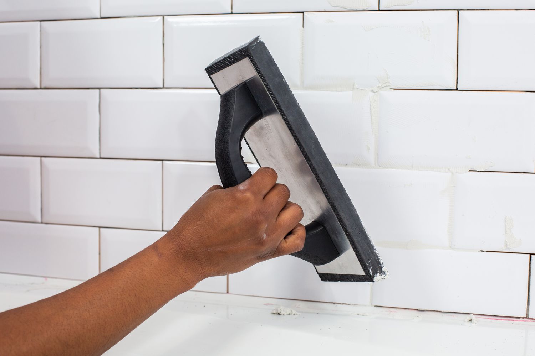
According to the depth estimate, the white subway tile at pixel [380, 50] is 51.5 cm from the camera.
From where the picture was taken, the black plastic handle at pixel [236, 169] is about 39.3 cm away.
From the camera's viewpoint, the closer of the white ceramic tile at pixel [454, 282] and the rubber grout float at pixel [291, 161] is the rubber grout float.
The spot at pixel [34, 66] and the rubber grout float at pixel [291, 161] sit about 36.8 cm from each other.
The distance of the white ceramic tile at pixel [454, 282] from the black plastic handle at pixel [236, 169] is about 28.3 cm.
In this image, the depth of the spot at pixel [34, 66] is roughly 59.3 cm.
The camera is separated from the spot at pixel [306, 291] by 54.6 cm.
